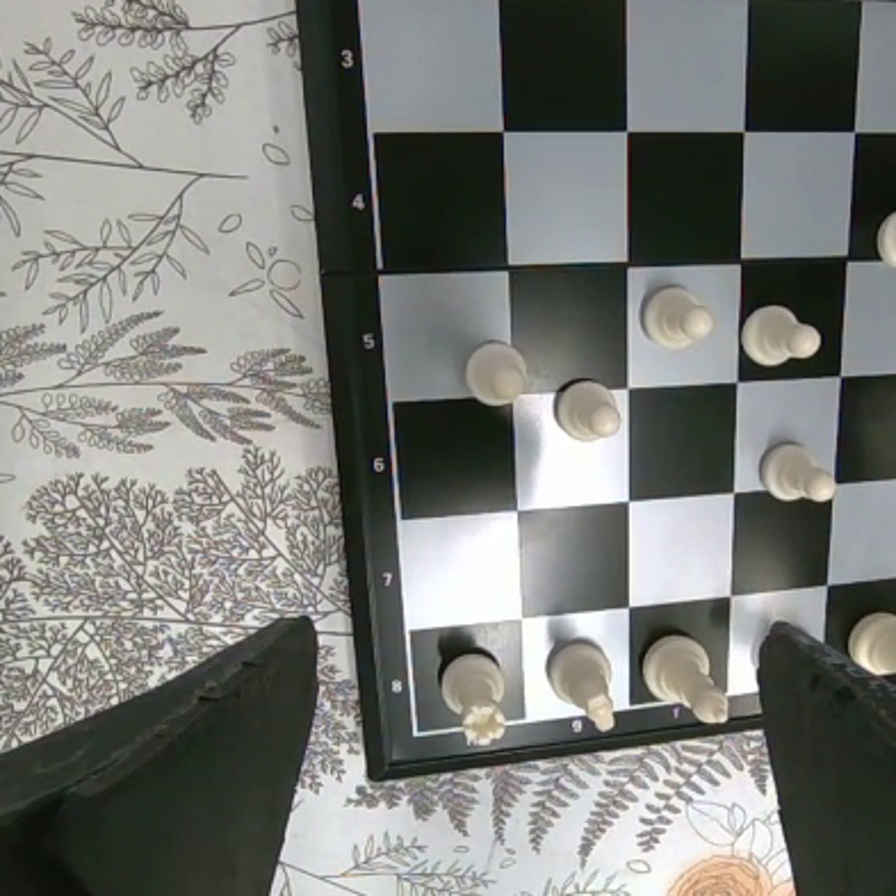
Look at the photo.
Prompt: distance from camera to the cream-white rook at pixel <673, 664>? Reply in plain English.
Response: Roughly 25.6 cm from the viewpoint.

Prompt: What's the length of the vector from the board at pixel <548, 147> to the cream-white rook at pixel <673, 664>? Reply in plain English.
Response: My estimate is 14.3 cm.

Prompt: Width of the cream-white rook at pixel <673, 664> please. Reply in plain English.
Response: 1.6 cm

